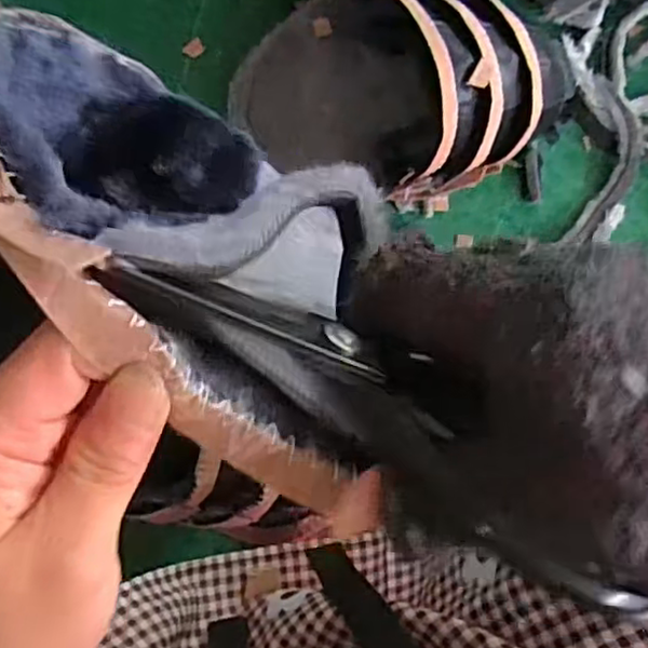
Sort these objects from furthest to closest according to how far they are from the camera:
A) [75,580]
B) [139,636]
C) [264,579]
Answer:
[264,579] → [139,636] → [75,580]

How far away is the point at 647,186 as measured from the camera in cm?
76.4

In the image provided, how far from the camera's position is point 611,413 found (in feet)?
0.55

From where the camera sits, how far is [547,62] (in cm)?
68.1

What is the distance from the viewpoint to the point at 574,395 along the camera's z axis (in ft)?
0.56

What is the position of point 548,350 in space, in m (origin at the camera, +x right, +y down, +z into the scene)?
(0.054, 0.006, 0.173)

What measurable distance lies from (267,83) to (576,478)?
65.2cm

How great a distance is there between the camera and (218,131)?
1.079ft

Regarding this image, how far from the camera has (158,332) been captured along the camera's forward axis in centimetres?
17.3

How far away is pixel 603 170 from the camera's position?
75.3cm

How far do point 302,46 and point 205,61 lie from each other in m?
0.11

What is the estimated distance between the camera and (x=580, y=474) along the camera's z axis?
0.559 feet

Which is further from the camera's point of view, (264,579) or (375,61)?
(375,61)

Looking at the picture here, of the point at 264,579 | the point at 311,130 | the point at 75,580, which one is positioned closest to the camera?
the point at 75,580

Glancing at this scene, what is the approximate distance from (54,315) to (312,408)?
2.69 inches

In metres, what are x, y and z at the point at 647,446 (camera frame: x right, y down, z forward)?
(0.075, 0.029, 0.168)

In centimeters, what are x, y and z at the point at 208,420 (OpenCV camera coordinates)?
(-2.9, 2.4, 18.4)

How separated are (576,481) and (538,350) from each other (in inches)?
1.26

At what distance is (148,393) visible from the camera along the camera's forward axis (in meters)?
0.18

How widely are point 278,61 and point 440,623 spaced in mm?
579

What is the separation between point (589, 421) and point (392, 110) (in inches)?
24.34

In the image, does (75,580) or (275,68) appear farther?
(275,68)

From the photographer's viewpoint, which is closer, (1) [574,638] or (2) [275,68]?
(1) [574,638]
